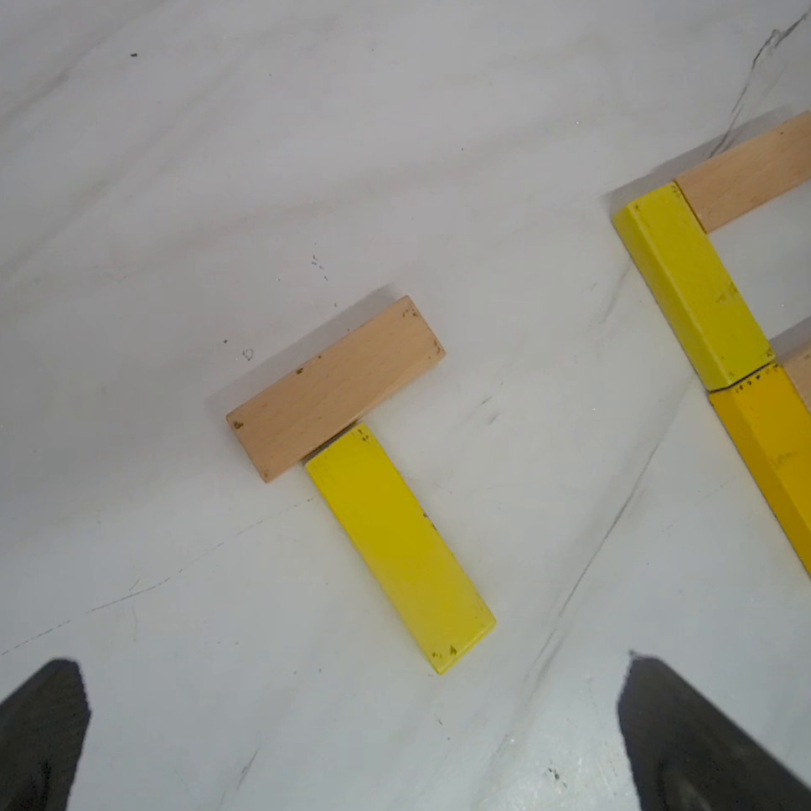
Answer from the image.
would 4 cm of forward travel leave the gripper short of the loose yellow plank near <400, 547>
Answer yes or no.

Yes.

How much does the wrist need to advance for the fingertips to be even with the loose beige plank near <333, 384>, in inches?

About 5.4 in along the axis.

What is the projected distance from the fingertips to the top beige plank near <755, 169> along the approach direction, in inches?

Approx. 8.8 in.

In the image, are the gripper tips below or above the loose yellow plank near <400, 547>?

In the image, the gripper tips are below the loose yellow plank near <400, 547>.

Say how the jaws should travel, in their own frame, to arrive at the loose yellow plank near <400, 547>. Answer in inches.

Move 0.7 in right, 2.6 in down and 4.1 in forward.

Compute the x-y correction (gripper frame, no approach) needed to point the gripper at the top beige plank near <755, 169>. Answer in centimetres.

In the tool frame, pointing the fingers straight at the top beige plank near <755, 169> calls for a shift of 19.3 cm right and 4.8 cm up.

